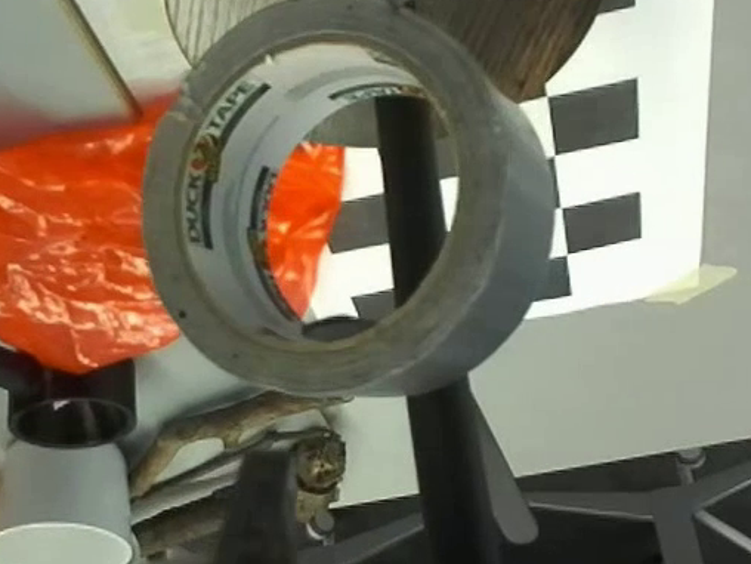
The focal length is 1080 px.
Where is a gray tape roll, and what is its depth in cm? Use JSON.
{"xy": [331, 51], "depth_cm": 27.9}
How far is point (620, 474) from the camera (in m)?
2.220
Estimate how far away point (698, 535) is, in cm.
235.0
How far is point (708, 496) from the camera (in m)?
2.092
